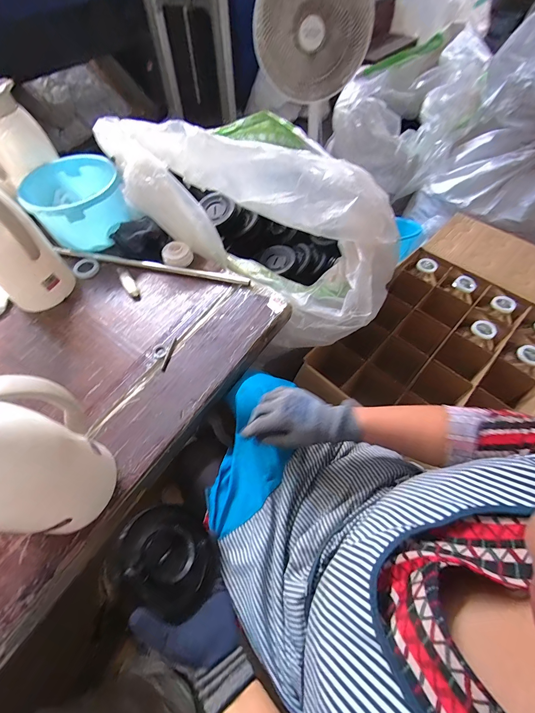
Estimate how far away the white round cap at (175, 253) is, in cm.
70.0
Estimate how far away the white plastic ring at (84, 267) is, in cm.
71.3
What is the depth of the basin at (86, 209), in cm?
74.1
